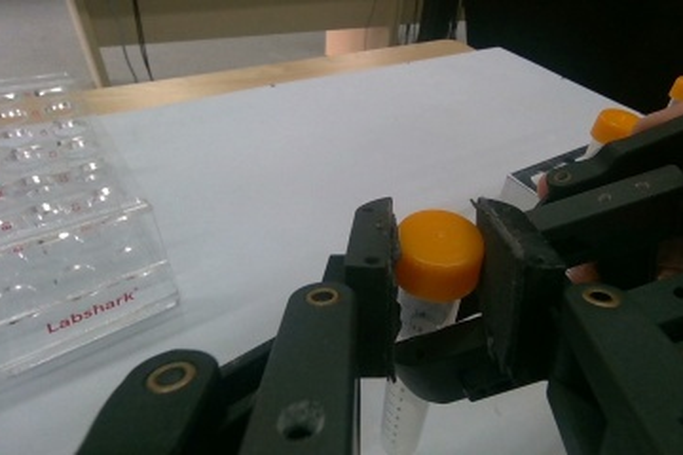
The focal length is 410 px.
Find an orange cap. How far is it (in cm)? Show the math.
Position in the image: (439, 266)
Edge pixels: (401, 254), (481, 258)
Size in pixels = √((481 − 401)² + (258 − 254)²) = 80 px
Actual size ≈ 1.8 cm
Distance = focal length × actual size ÷ size in pixels = 410 × 1.8 ÷ 80 = 9.2 cm
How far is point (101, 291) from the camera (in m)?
0.200
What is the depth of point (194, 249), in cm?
26.6
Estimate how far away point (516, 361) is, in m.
0.081
